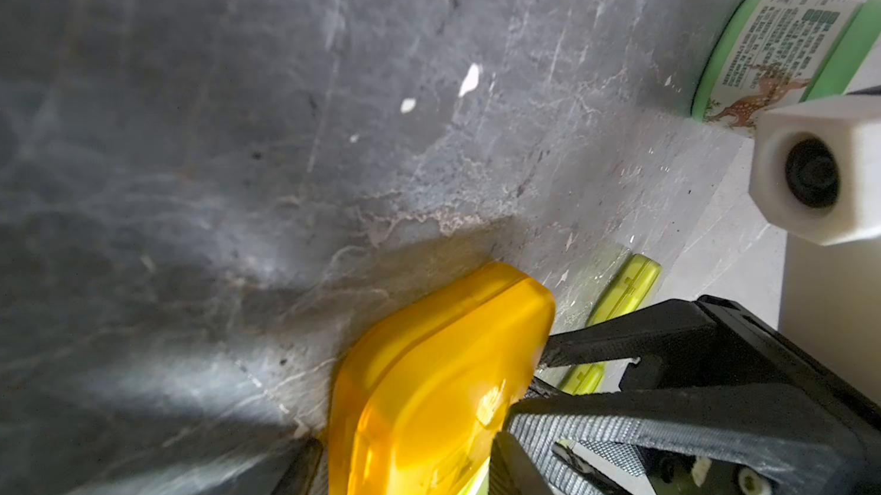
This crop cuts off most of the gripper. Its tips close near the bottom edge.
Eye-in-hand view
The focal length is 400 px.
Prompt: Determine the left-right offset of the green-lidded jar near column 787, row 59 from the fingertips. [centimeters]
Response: Around 16.9 centimeters to the right.

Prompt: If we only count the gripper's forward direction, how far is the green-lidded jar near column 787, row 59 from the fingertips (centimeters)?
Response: That'd be 12.8 centimeters.

